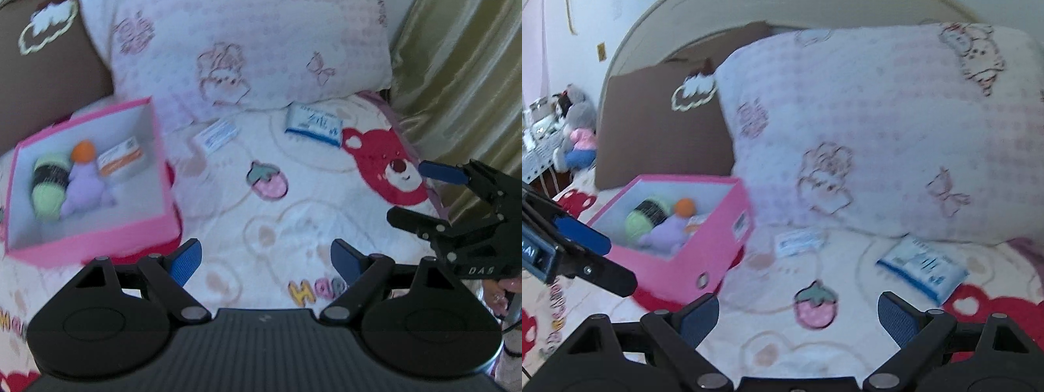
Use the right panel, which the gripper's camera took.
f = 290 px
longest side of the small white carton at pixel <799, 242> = 8.6 cm
